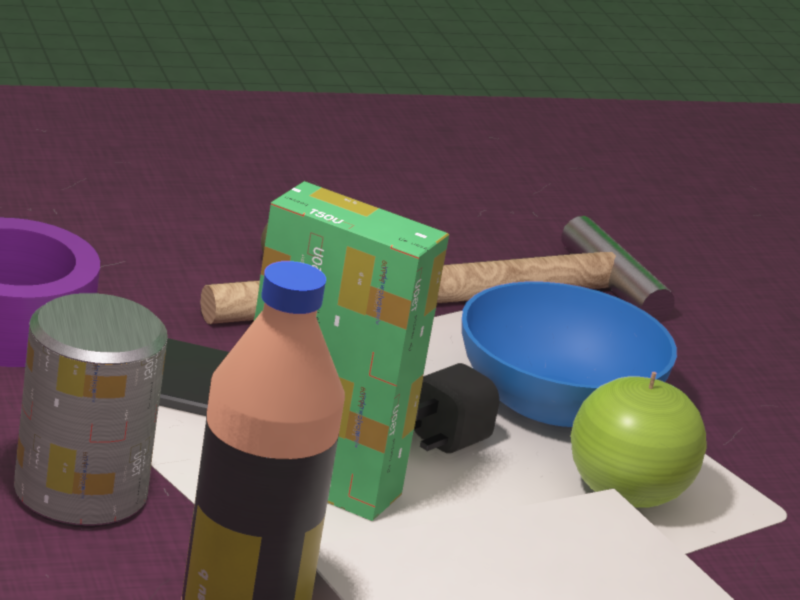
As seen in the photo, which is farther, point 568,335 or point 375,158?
point 375,158

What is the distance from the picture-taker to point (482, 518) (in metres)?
1.38

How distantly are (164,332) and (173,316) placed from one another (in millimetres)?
247

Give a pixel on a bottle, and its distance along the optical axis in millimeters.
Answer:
(267, 451), 1216 millimeters

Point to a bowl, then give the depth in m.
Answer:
(560, 345), 1.606 m

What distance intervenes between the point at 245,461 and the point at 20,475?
0.644 ft

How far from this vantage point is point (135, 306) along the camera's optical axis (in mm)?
1363

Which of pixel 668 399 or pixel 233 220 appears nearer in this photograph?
pixel 668 399

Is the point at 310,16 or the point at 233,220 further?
the point at 310,16

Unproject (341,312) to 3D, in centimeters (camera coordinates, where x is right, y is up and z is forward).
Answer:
(-3.2, -0.7, 137.0)

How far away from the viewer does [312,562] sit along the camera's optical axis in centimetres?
126.7

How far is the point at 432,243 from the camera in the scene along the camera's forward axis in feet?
4.43

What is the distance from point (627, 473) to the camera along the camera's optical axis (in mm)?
1431

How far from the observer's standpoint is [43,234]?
61.43 inches

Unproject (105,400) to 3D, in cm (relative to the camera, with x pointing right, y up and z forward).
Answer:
(-15.6, -5.3, 132.2)

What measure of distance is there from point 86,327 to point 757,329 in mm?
555

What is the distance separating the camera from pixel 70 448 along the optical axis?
133.5 centimetres

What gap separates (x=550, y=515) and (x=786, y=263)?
0.48 meters

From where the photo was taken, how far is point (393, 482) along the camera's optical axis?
1421 mm
